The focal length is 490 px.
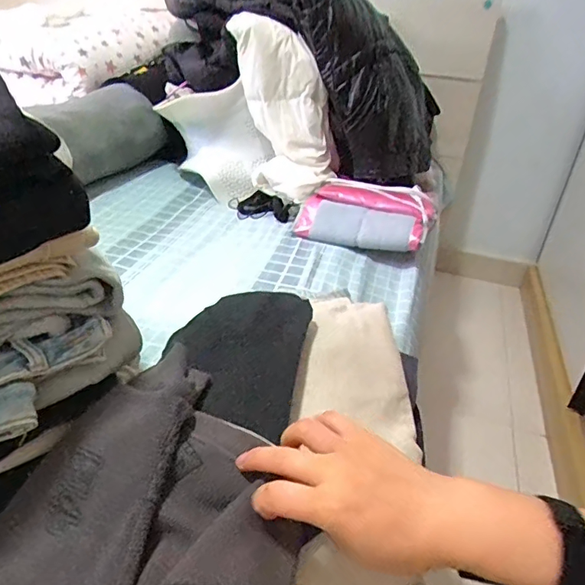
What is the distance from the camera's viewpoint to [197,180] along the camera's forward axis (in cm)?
116.9

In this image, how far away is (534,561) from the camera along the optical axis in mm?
307

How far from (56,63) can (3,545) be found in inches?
49.83

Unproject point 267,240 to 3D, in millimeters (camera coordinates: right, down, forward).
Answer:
(-49, -103, 973)

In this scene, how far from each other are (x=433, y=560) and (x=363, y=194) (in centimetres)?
82.0

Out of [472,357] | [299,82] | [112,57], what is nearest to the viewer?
[299,82]

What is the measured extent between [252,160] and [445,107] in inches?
37.49

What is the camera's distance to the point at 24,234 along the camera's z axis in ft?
1.22

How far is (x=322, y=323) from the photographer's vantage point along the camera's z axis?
0.58 metres

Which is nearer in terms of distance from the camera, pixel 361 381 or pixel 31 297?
pixel 31 297

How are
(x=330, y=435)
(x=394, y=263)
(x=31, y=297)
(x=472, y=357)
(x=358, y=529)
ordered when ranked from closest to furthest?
(x=358, y=529)
(x=330, y=435)
(x=31, y=297)
(x=394, y=263)
(x=472, y=357)

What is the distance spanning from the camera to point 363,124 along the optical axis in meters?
1.06

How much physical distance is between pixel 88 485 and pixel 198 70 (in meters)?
1.07

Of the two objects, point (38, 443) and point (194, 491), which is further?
point (38, 443)

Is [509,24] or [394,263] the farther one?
[509,24]

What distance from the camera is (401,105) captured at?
1.08 metres

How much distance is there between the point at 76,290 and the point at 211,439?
0.593ft

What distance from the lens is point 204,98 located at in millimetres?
1126

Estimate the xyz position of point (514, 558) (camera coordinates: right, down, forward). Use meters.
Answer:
(0.138, 0.166, 0.308)

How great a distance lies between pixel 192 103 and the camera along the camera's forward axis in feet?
3.78

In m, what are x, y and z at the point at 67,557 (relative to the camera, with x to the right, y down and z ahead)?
(-0.161, 0.189, 0.353)

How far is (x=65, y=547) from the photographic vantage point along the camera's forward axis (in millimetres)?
358

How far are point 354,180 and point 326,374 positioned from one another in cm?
68.6
